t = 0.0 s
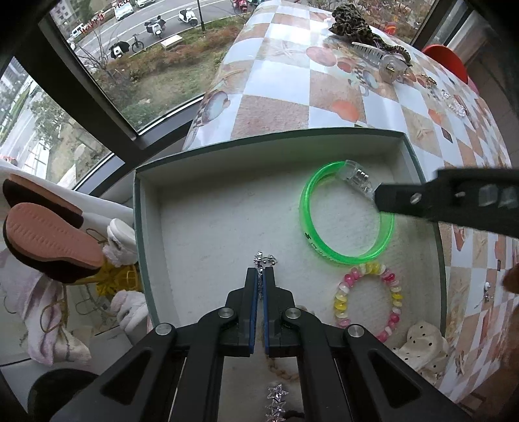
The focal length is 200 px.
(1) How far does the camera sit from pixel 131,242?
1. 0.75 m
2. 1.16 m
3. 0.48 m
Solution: 3. 0.48 m
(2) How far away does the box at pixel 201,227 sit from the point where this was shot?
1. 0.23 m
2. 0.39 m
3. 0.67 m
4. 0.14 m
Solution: 4. 0.14 m
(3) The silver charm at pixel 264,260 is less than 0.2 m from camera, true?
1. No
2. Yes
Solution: 2. Yes
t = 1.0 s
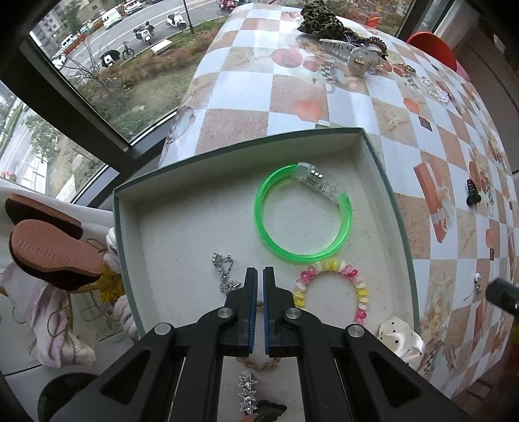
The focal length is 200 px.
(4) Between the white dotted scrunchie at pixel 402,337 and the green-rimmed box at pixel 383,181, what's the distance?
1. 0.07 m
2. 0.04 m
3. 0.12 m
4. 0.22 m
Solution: 3. 0.12 m
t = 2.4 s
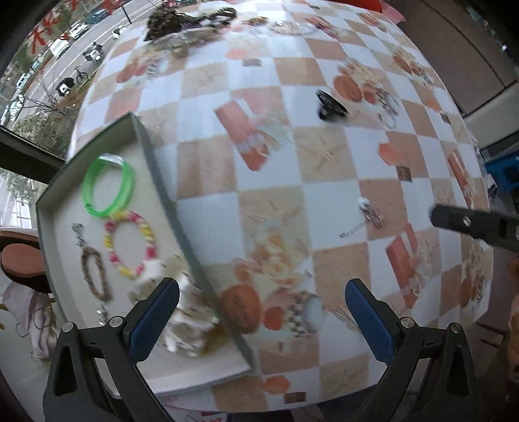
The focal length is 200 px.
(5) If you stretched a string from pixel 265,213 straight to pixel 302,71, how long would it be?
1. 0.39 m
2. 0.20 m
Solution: 2. 0.20 m
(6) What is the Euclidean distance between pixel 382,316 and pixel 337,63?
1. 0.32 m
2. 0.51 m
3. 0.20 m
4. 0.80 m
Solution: 1. 0.32 m
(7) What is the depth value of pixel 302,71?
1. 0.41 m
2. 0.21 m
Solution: 2. 0.21 m
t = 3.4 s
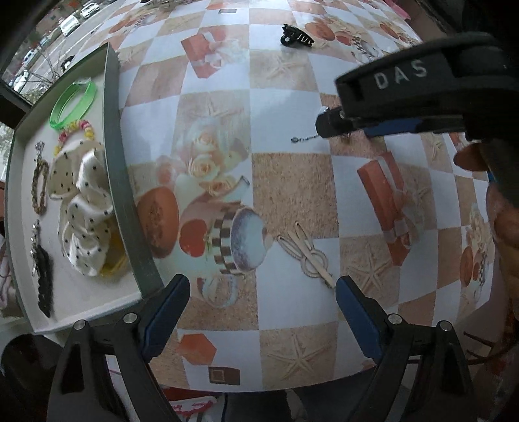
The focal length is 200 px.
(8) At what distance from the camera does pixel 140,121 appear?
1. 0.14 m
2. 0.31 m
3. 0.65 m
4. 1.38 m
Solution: 1. 0.14 m
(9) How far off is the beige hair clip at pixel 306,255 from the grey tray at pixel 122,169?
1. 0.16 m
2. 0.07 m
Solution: 1. 0.16 m
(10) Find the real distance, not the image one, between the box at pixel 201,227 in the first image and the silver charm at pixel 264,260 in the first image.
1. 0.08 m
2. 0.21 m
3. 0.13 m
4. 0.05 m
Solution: 4. 0.05 m
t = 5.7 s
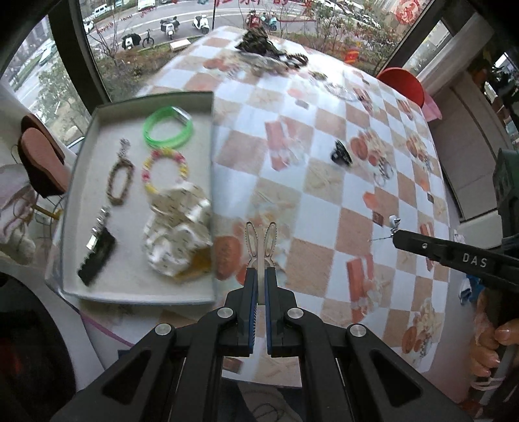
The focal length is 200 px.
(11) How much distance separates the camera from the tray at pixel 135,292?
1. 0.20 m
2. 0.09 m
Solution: 1. 0.20 m
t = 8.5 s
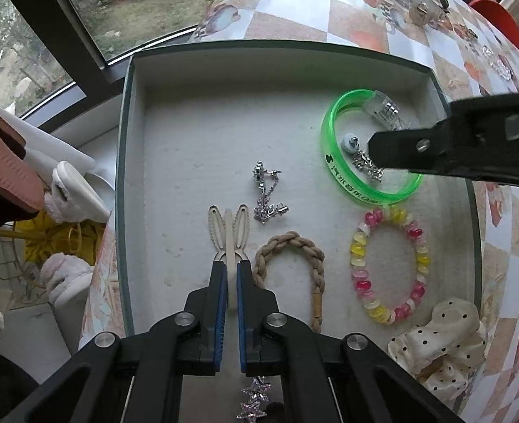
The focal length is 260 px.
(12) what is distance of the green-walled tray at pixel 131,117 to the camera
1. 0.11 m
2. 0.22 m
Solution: 1. 0.11 m
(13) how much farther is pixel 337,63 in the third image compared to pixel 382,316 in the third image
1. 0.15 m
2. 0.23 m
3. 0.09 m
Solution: 1. 0.15 m
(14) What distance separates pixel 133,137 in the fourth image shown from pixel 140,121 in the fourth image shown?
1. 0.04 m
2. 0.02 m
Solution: 2. 0.02 m
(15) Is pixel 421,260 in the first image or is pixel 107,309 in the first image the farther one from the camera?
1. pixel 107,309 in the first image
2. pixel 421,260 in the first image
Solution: 1. pixel 107,309 in the first image
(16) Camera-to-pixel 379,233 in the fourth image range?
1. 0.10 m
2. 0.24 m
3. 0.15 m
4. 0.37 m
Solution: 3. 0.15 m
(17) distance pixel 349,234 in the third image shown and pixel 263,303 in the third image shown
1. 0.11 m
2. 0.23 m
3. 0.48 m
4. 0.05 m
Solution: 1. 0.11 m
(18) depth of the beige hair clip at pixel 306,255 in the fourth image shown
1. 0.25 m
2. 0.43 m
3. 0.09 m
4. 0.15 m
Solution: 4. 0.15 m
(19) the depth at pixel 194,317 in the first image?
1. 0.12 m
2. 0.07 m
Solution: 1. 0.12 m
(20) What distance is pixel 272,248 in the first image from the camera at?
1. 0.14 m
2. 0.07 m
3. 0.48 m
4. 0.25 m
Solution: 1. 0.14 m
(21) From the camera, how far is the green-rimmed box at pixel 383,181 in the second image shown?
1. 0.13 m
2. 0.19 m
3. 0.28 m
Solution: 1. 0.13 m
